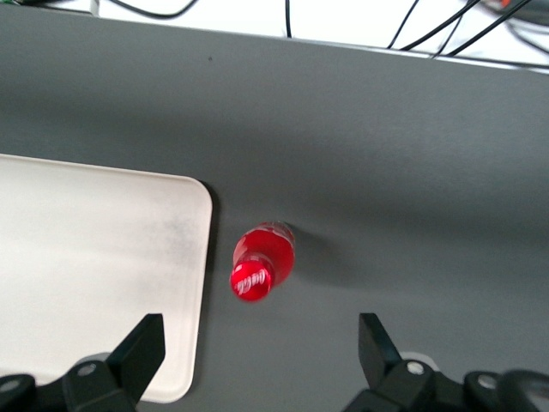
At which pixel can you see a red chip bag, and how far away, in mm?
Can't see any red chip bag
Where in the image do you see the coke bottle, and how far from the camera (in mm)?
(262, 261), 210 mm
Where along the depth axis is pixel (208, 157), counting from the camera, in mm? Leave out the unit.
386
